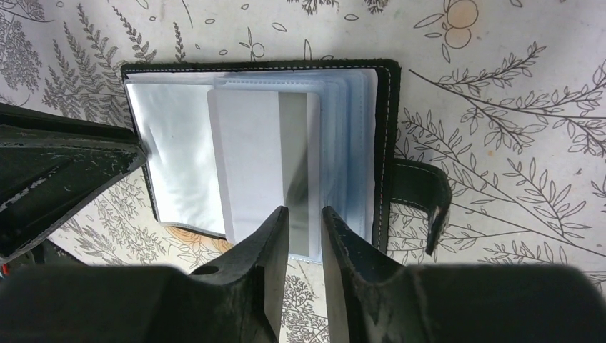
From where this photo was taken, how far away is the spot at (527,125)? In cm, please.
11.4
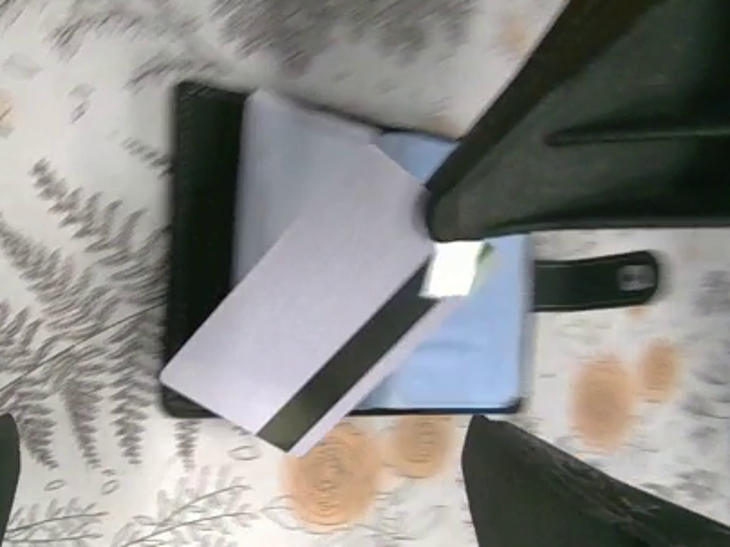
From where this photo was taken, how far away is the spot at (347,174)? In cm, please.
20.1
